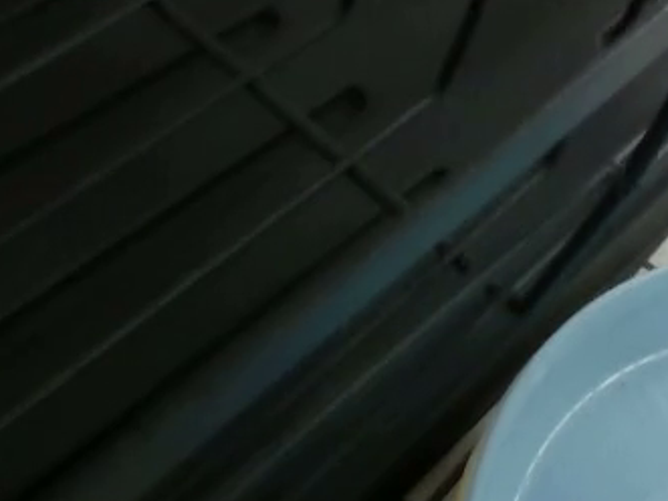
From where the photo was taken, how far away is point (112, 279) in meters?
0.265

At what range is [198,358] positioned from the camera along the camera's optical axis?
259 millimetres

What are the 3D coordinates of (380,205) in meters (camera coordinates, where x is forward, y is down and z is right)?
(0.293, -0.011, 0.011)

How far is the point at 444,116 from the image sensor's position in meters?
0.312

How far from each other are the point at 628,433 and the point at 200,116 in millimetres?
124

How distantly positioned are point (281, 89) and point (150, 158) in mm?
40

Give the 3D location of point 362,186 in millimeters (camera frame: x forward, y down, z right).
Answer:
(295, -15, 7)

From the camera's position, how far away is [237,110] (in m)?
0.301

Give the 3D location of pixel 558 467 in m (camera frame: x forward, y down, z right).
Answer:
(0.259, 0.046, 0.048)

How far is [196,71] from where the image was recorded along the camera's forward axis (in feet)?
1.004

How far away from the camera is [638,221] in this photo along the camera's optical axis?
310 millimetres

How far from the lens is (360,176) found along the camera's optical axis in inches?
11.62

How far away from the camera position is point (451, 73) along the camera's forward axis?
31.9cm

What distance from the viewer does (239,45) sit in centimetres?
31.3
